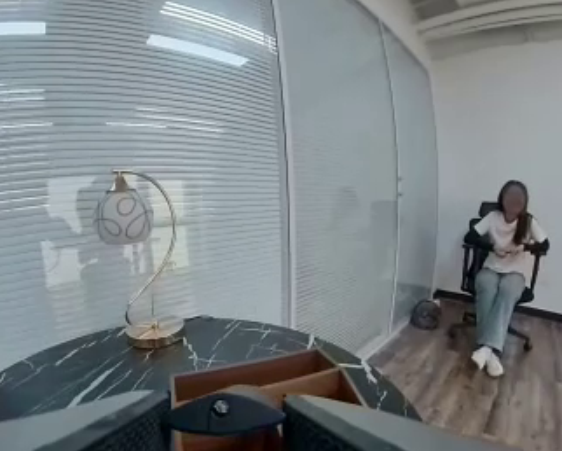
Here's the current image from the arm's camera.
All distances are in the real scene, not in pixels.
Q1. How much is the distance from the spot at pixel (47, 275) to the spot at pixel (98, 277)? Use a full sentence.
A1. Between the spot at pixel (47, 275) and the spot at pixel (98, 277), the distance is 13.5 centimeters.

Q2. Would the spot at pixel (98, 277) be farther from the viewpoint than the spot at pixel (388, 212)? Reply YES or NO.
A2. NO.

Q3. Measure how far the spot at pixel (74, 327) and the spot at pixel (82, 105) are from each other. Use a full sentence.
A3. The 3D distance between the spot at pixel (74, 327) and the spot at pixel (82, 105) comes to 60.6 centimeters.

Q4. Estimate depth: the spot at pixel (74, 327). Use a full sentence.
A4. The camera sees the spot at pixel (74, 327) at a depth of 53.1 centimeters.

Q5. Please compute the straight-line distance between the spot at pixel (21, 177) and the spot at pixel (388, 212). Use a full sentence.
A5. In the real scene, the spot at pixel (21, 177) and the spot at pixel (388, 212) are separated by 177.5 centimeters, point to point.

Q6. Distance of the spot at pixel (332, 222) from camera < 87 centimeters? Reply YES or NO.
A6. NO.

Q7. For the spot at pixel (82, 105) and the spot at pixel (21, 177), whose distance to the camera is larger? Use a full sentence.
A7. Comparing the spot at pixel (82, 105) with the spot at pixel (21, 177), the object at greater depth is the spot at pixel (82, 105).

